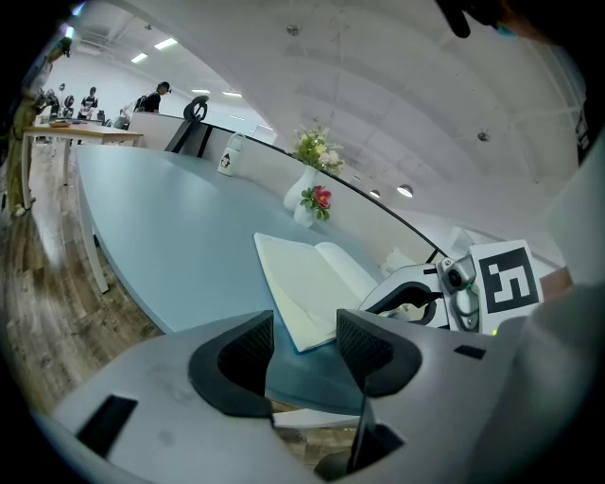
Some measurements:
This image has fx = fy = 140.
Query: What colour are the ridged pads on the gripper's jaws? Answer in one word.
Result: Black
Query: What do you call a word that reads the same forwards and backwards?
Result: A palindrome
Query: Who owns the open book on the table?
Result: I can't tell from the photo who owns it.
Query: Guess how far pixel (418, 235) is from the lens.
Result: By my estimate, pixel (418, 235) is 0.773 meters from the camera.
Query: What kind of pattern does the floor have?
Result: Wood-grain planks
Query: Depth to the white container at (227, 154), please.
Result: Measured from the camera, the white container at (227, 154) is 0.569 meters away.
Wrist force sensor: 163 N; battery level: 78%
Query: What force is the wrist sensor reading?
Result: The wrist force sensor reads 163 N.
